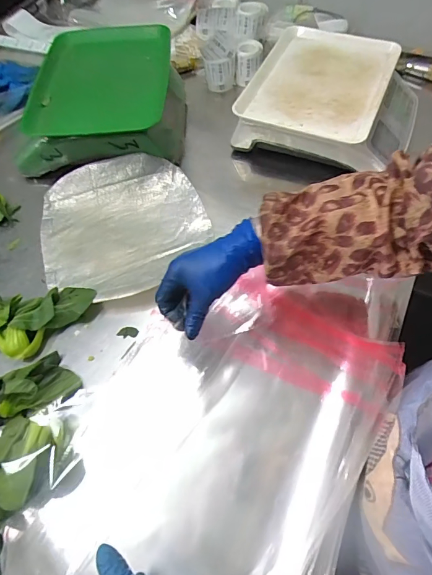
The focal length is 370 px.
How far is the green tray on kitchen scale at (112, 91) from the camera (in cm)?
65.2
